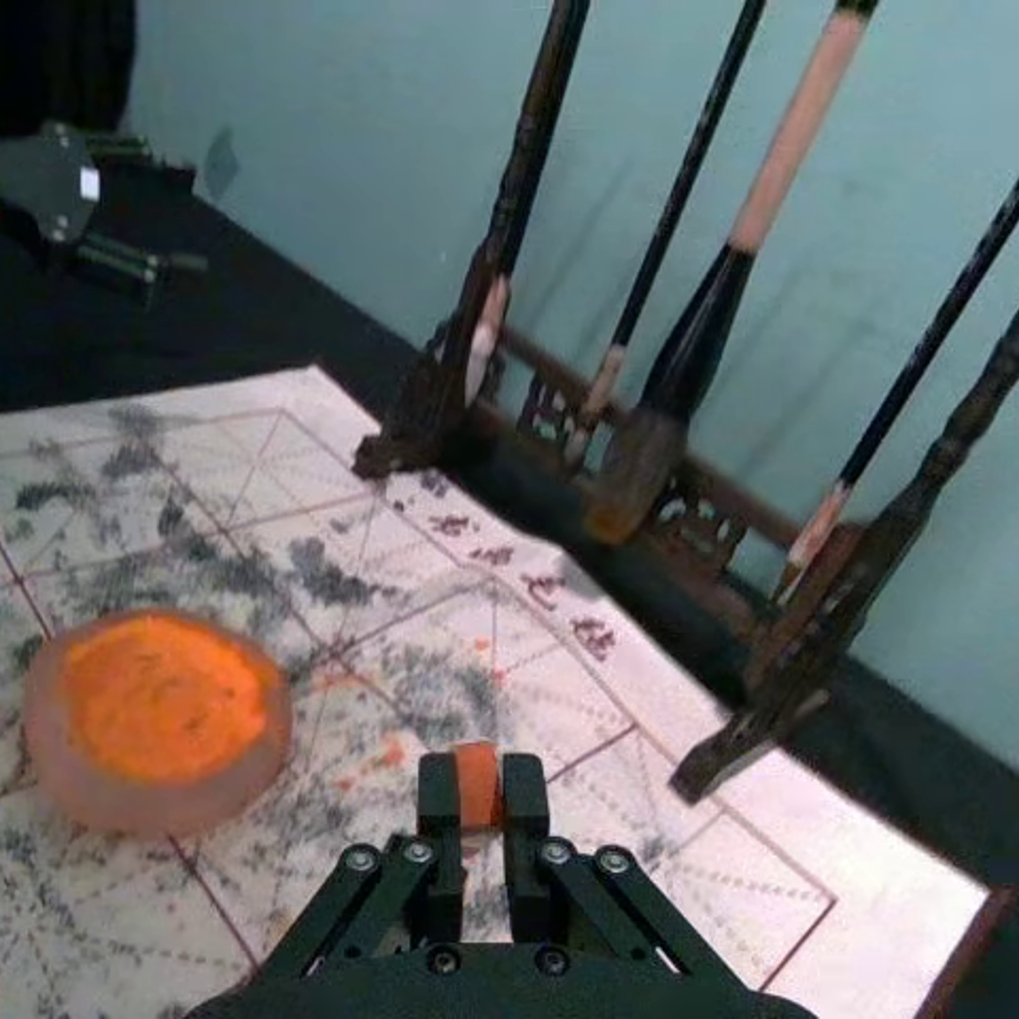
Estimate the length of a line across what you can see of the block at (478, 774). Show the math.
Physical span ≈ 1.6 cm
Edges: (475, 741), (484, 830)
Span in the image = sqrt((484 - 475)^2 + (830 - 741)^2) = 89 px
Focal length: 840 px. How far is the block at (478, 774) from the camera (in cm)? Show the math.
Depth = focal length * physical span / span in the image = 840 * 1.6 / 89 = 15.1 cm
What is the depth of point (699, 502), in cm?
37.8
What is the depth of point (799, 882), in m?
0.323
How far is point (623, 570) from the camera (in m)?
0.468
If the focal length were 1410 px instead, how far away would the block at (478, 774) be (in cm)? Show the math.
Depth = focal length * physical span / span in the image = 1410 * 1.6 / 89 = 25.3 cm
